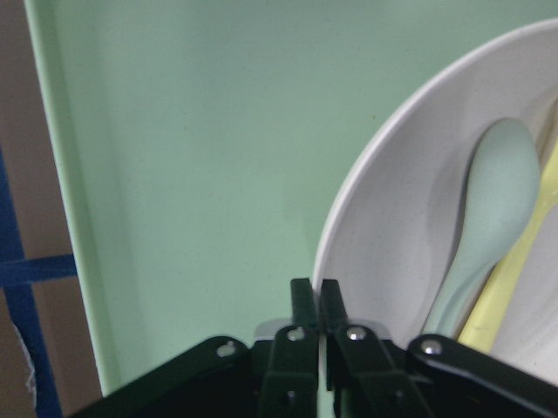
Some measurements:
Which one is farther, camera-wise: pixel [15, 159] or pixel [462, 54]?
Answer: Pixel [462, 54].
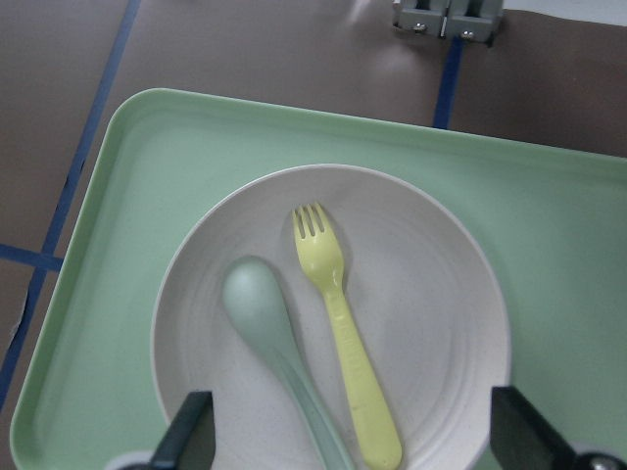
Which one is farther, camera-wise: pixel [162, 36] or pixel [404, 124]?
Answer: Pixel [162, 36].
